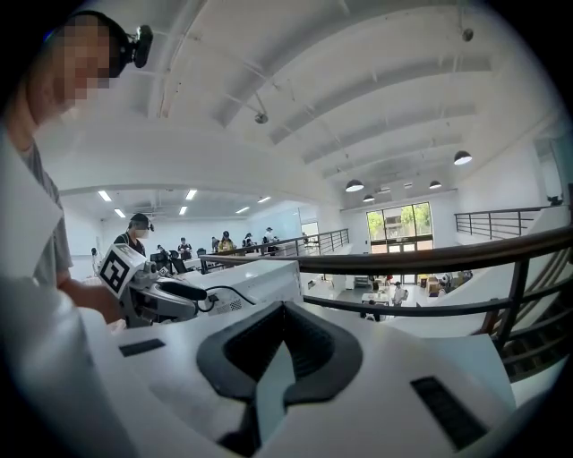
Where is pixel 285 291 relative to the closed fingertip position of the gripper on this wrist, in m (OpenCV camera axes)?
(-0.001, 0.194, 0.409)

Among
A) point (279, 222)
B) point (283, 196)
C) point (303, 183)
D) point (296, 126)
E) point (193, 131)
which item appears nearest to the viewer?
point (193, 131)

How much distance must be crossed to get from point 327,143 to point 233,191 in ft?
9.978

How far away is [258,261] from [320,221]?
4.455 m

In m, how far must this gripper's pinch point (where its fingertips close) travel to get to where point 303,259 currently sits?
0.529

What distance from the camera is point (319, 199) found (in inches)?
182.14

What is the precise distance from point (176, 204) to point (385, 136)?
772.7 centimetres

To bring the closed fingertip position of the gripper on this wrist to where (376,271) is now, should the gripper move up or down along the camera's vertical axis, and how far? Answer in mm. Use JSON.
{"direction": "down", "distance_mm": 94}

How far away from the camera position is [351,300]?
5.125m

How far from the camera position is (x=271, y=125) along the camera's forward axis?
259.2 cm

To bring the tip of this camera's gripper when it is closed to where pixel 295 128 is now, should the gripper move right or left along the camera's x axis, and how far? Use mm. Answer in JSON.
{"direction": "right", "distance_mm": 201}

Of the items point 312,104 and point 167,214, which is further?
point 167,214

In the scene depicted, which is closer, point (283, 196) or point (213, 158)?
point (213, 158)

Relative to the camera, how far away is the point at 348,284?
6.269 metres

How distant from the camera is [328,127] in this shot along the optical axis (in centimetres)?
281.7

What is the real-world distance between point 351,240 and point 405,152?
4.529 meters

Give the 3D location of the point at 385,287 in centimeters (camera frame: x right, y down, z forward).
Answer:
(457.8, 271.3, 523.2)

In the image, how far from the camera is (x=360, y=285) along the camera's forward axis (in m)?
6.197

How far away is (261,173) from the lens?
292.9cm

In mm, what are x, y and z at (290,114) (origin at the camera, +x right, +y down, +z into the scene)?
(69, -2422, 2356)

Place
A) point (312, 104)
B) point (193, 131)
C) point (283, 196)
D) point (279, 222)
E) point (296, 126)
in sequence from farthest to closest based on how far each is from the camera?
1. point (279, 222)
2. point (283, 196)
3. point (296, 126)
4. point (312, 104)
5. point (193, 131)

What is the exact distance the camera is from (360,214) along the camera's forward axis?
20.115 ft

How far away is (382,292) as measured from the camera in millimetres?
4499

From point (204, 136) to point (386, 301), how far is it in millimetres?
6998

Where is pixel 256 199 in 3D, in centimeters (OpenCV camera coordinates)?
(-129.4, -124.9, 555.1)

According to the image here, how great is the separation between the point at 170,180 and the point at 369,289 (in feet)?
25.944

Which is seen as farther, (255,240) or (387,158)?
(255,240)
